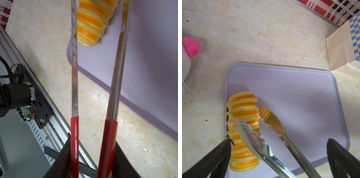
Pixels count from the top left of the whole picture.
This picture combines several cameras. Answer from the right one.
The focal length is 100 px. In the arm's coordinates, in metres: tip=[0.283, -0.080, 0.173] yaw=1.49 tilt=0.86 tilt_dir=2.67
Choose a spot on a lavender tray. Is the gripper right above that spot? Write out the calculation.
Lavender tray: pixel (304, 95)
Where the gripper would land: (250, 132)
Gap right in the picture ~ 0.161 m
Gap up in the picture ~ 0.097 m
Picture right, in the arm's axes = (cos(yaw), sin(yaw)) = (cos(1.49), sin(1.49)) = (0.081, 0.997)
Picture up, in the arm's axes = (-sin(yaw), cos(yaw)) = (-0.997, 0.081)
Move = gap right * picture right + gap up * picture up = 0.161 * (0.081, 0.997) + 0.097 * (-0.997, 0.081) = (-0.084, 0.168) m
Target = tip + move = (0.283, -0.080) + (-0.084, 0.168) = (0.199, 0.088) m
Length of the move = sqrt((-0.084)**2 + 0.168**2) = 0.188 m
Lined up (within 0.02 m)? 0.188 >= 0.02, so no
